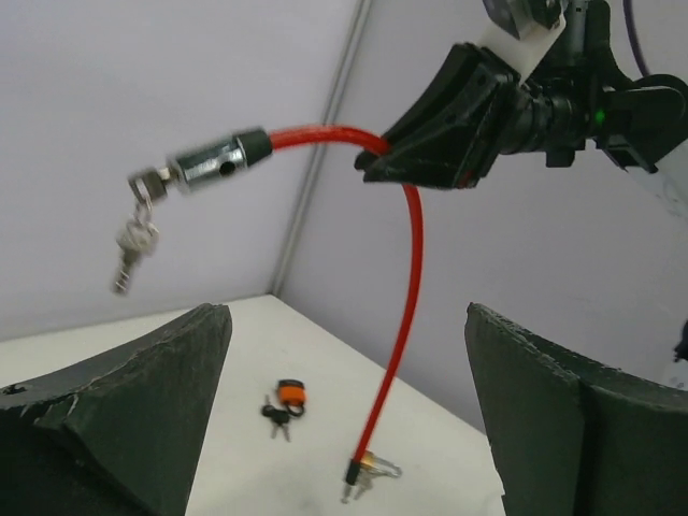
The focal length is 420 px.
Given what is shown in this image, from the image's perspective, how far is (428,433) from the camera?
0.74 metres

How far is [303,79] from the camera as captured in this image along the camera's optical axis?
891 millimetres

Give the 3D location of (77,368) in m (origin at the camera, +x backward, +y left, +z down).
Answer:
(-0.088, 0.056, 0.022)

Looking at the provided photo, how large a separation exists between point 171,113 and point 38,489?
28.83 inches

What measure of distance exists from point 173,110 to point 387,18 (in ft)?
1.66

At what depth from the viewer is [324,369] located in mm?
822

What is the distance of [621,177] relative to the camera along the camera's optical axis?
0.69m

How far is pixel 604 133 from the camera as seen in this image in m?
0.36

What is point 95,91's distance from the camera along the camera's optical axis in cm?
59.1

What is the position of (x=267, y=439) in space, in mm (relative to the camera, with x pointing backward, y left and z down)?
(-602, 111, 254)

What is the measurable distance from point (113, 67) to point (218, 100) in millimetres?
190

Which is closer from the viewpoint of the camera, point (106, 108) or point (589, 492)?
point (589, 492)

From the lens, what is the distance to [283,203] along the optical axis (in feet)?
3.32

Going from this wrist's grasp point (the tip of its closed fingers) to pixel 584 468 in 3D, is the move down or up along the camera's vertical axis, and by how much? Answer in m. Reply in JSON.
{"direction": "down", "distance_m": 0.018}

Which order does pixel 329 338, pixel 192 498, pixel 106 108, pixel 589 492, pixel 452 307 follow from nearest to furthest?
1. pixel 589 492
2. pixel 192 498
3. pixel 106 108
4. pixel 452 307
5. pixel 329 338

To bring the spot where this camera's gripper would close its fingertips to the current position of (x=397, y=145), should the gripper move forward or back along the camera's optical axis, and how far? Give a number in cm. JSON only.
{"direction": "forward", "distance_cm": 17.9}

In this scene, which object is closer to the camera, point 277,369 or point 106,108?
point 106,108

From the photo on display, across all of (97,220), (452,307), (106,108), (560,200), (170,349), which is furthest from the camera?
(452,307)

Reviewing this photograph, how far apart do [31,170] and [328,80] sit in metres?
0.62

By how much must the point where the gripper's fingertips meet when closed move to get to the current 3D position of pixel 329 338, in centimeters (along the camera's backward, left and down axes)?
(-80.4, 3.4, 15.3)

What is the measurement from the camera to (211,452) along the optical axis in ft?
1.79

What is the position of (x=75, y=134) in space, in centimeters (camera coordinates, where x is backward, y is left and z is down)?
(-59.6, 38.4, -18.2)

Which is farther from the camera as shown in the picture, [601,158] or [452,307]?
[452,307]

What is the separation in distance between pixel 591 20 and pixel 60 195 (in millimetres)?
684

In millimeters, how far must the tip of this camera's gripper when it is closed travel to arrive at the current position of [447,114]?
225

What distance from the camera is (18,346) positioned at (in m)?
0.60

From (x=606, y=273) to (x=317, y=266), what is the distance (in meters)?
0.61
